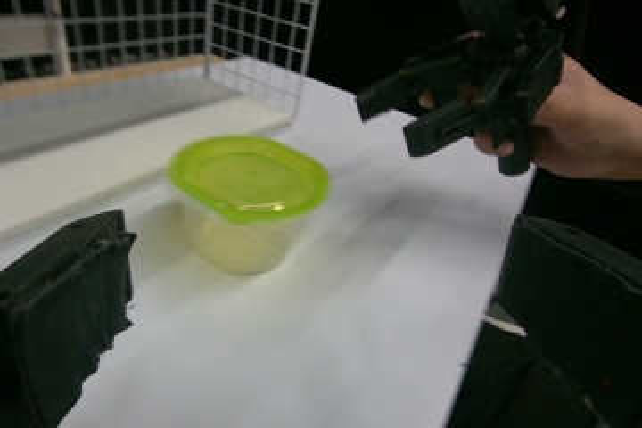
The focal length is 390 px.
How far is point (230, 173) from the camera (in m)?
0.264
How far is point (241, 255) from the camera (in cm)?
25.4
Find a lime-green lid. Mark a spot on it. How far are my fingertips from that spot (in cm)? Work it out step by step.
Where the fingertips would meet: at (311, 240), depth ~ 11.4 cm
Lime-green lid: at (257, 182), depth ~ 26.0 cm
Ahead = object depth - fingertip depth = 26.0 - 11.4 = 14.6 cm
Right of the fingertips ~ -2.3 cm
Down from the fingertips ~ -2.9 cm
Straight-line distance = sqrt(ahead**2 + right**2 + down**2) = sqrt(14.6**2 + (-2.3)**2 + (-2.9)**2) = 15.1 cm
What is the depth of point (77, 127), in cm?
36.7
